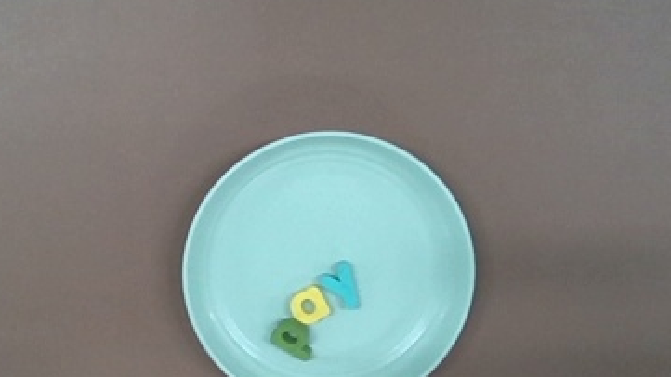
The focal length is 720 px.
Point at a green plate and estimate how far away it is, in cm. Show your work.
Location: (277, 205)
Endpoints: (183, 273), (474, 273)
Apparent span = 474 − 183 = 291 px
Physical span ≈ 19.9 cm
Depth = focal length × physical span / apparent span = 720 × 19.9 / 291 = 49.2 cm
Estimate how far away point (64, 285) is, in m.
0.535
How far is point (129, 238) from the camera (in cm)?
52.3
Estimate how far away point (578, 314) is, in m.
0.510
